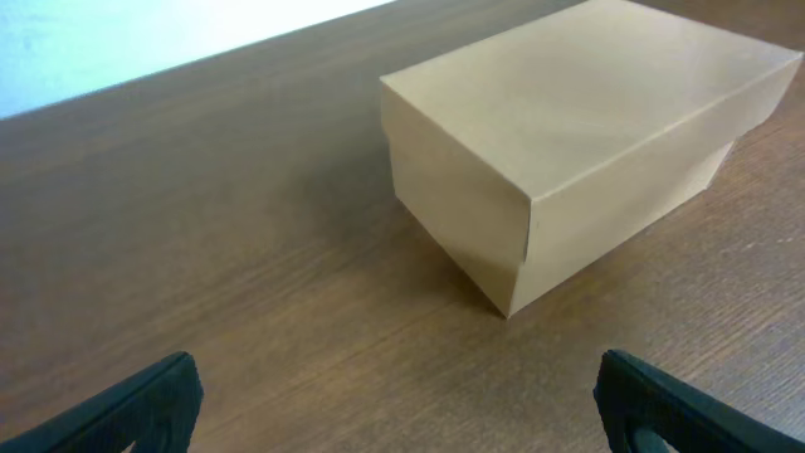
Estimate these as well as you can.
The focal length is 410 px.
The gripper must shift which way to line up with the box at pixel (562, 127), left or right?
Going by the photo, right.
Point the gripper at the box: going by the camera picture, up or down?
Nudge it up.
Along the gripper's forward direction, how far do the fingertips have left to the box?
13.3 centimetres more.
